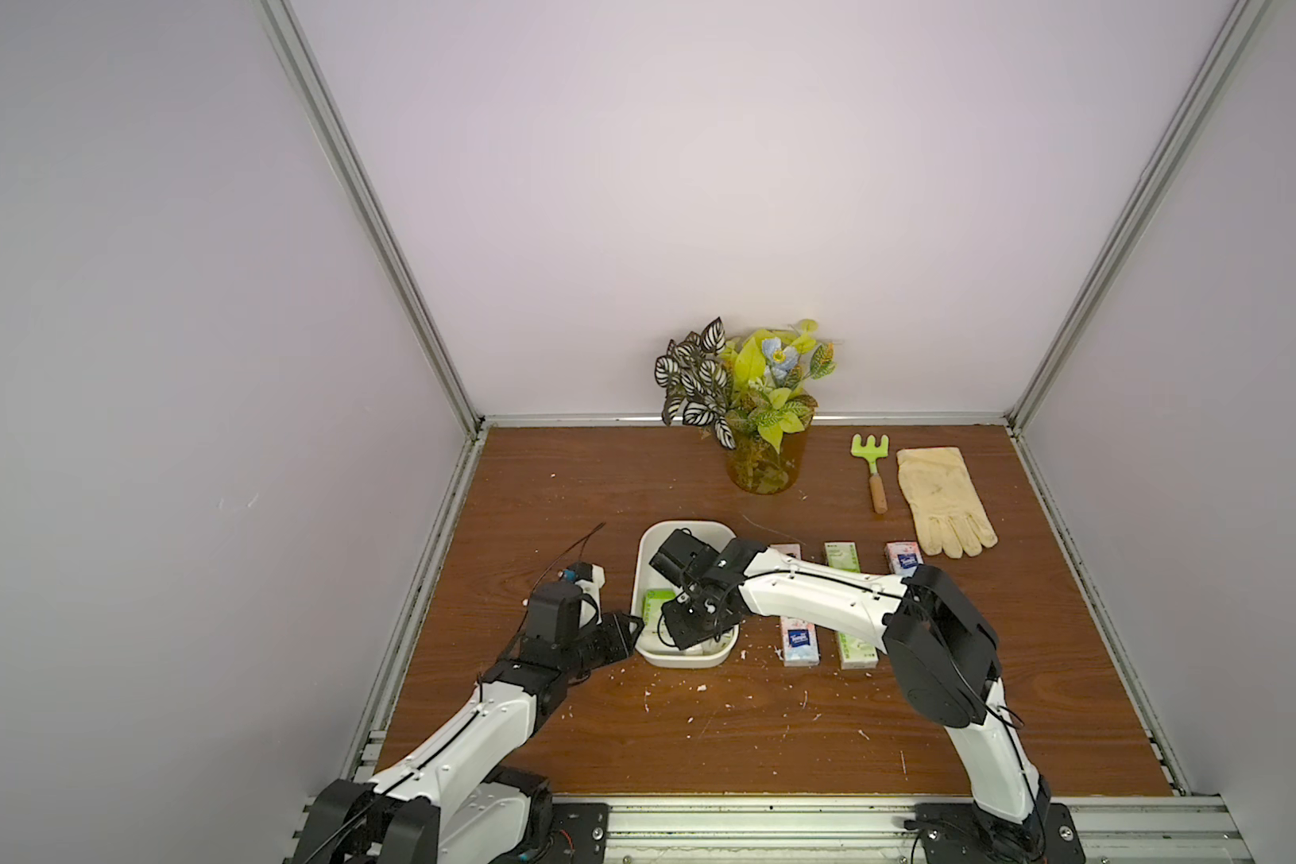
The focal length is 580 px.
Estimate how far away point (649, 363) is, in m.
1.003
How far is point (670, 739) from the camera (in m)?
0.834
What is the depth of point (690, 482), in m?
1.133
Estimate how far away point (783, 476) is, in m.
1.108
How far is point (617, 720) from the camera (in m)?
0.851
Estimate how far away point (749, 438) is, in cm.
96.2
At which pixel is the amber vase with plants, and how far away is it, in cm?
(752, 386), 98.3 cm
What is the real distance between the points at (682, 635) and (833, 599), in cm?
29.7
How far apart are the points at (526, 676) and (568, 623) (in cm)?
8.1
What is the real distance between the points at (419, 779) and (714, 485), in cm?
73.6
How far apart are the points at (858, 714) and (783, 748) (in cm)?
12.4
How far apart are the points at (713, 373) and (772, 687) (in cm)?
50.7
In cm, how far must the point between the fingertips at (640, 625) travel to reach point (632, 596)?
4.7
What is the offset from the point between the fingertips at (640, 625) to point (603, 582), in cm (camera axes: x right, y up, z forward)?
-4.9, 7.6, -4.6
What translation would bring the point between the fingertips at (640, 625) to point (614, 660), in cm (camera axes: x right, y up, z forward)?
-2.3, -2.1, -9.9
